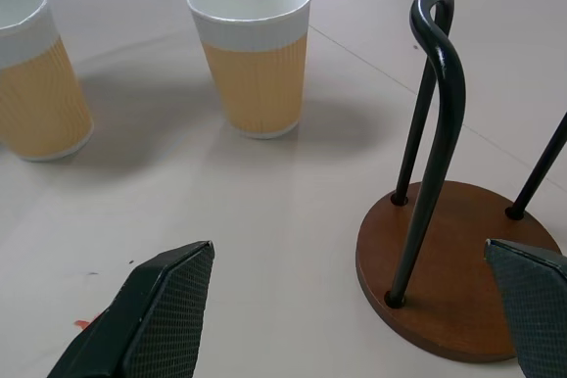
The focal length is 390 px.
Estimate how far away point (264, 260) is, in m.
0.209
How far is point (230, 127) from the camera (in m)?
0.284
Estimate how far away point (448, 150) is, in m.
0.114
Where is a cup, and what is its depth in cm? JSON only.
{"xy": [251, 21], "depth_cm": 21.0}
